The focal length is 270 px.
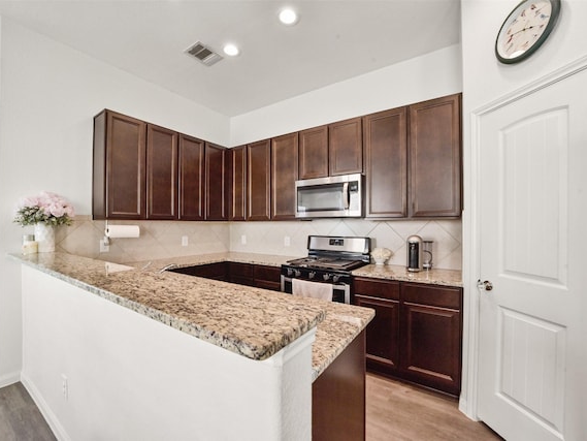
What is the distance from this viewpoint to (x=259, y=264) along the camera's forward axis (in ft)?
10.0

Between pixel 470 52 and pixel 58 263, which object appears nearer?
pixel 58 263

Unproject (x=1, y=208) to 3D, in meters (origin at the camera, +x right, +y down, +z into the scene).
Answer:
(-2.28, -0.10, 2.06)

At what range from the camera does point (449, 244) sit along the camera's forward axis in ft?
8.33

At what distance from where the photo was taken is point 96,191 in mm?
2552

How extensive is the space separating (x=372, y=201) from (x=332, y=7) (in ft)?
5.26

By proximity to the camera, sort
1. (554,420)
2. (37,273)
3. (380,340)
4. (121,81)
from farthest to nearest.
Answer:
1. (121,81)
2. (380,340)
3. (37,273)
4. (554,420)

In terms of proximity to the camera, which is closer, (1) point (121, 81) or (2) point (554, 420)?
(2) point (554, 420)

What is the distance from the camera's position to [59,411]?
1576 mm

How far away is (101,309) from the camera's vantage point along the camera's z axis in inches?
43.7

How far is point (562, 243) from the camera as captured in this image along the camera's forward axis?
140cm

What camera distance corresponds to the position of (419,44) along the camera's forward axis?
8.27ft

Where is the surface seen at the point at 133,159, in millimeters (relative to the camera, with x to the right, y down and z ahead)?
(-1566, -595, 2624)

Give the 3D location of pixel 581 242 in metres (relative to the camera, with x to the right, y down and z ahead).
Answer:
(1.35, 0.10, 1.33)

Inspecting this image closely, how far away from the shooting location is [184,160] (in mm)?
3096

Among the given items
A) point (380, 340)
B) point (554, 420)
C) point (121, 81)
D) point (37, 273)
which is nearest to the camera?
point (554, 420)

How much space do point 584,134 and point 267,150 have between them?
2.67 m

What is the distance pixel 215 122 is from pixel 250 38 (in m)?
1.70

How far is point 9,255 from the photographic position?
201cm

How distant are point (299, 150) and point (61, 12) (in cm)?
228

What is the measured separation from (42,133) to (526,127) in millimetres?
3547

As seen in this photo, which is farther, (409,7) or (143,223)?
(143,223)

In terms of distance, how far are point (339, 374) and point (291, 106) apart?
3298 mm
